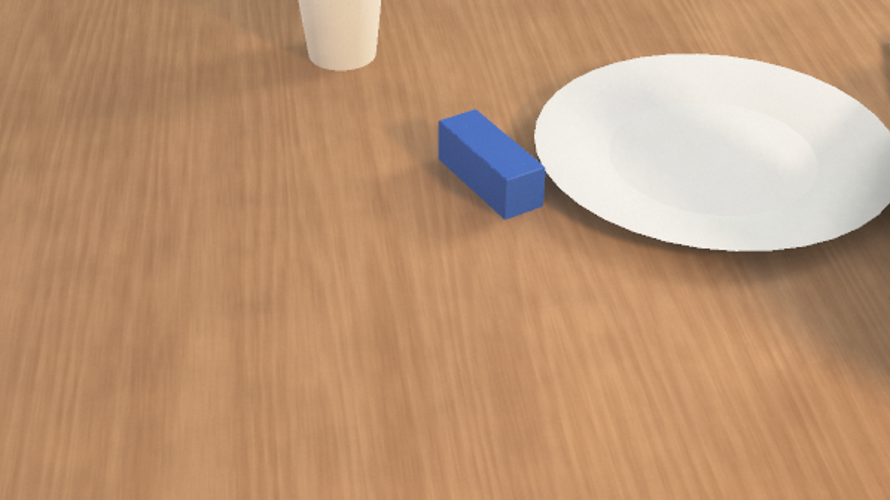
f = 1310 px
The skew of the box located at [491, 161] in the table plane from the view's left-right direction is 59 degrees.
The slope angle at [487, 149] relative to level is 1 degree.
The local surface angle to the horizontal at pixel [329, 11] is 83 degrees.
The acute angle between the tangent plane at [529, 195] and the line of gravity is 0 degrees.
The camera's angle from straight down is 53 degrees.
